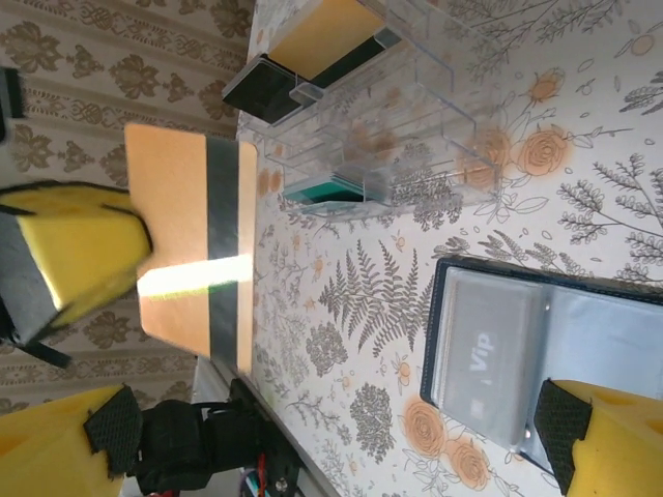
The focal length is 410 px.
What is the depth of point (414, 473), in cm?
29.6
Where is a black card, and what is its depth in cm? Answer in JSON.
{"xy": [259, 93], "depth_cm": 32.2}
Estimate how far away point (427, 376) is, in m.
0.288
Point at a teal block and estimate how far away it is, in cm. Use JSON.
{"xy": [332, 189], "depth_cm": 33.3}
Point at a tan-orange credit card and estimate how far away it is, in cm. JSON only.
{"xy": [186, 207], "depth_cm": 13.8}
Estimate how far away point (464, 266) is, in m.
0.269
